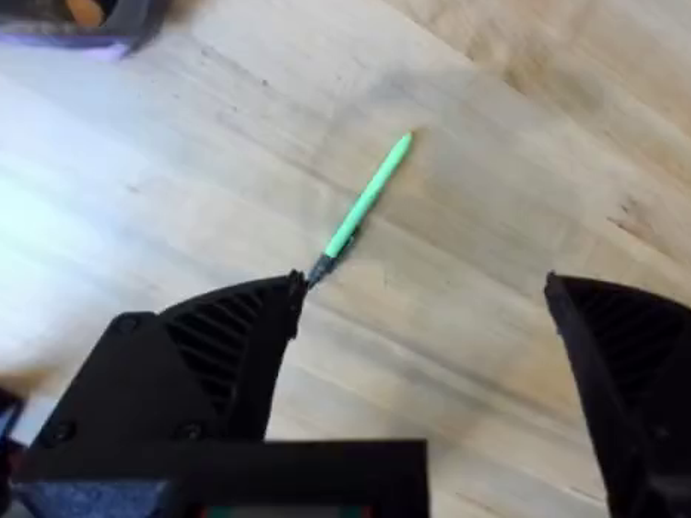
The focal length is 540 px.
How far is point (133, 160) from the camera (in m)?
0.40
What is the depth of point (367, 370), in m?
0.47
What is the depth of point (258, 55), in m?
0.39
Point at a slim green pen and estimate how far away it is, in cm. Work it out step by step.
Pixel: (363, 204)
Edge pixels: (312, 284), (409, 132)
Size in pixels = sqrt((409 - 312)**2 + (284 - 132)**2) = 180 px
True size ~ 14.3 cm
Depth = focal length * true size / size in pixels = 540 * 14.3 / 180 = 42.9 cm
